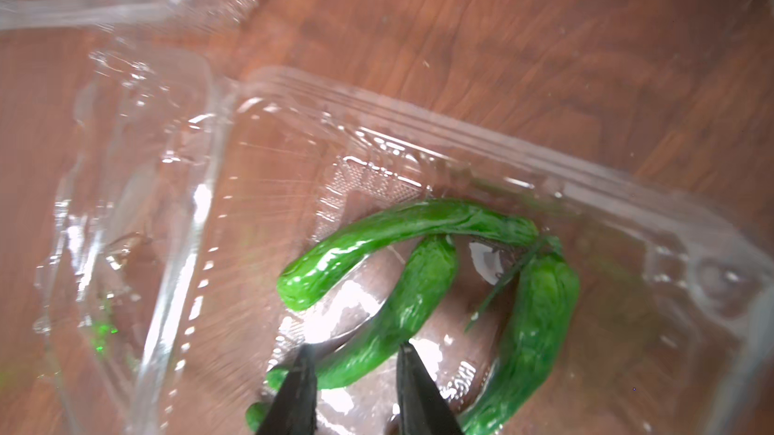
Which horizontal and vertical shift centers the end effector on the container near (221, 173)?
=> Left by 7.1 cm, up by 2.6 cm.
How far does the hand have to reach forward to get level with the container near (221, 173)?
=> 7.6 cm.
